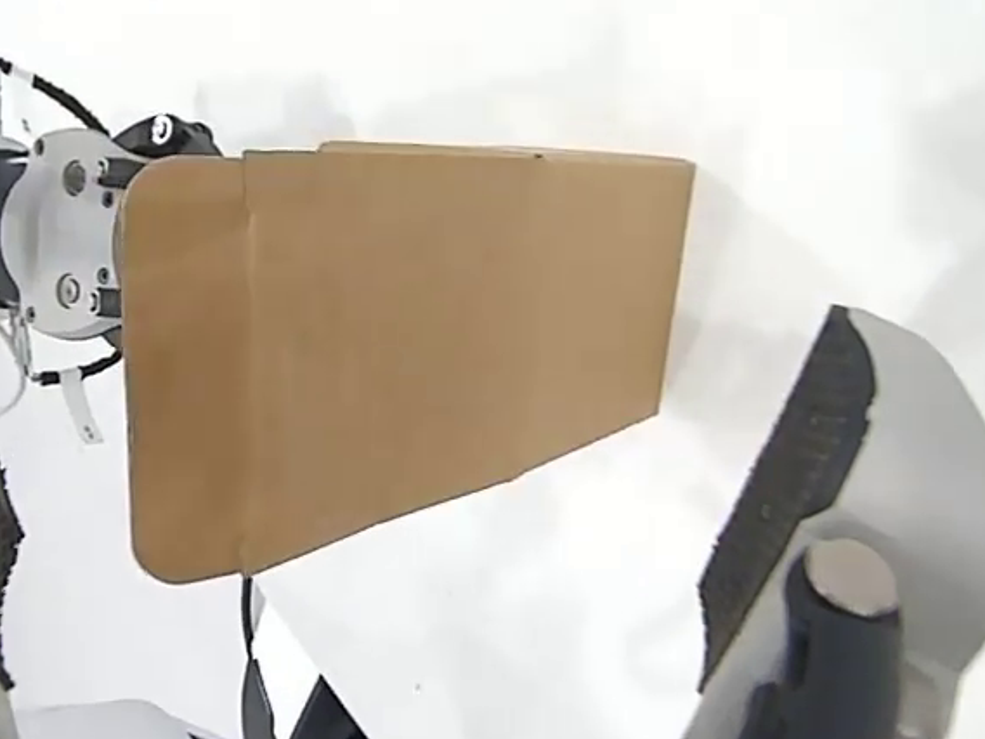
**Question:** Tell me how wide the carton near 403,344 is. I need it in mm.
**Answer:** 81 mm.

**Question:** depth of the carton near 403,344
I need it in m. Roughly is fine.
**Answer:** 0.18 m.

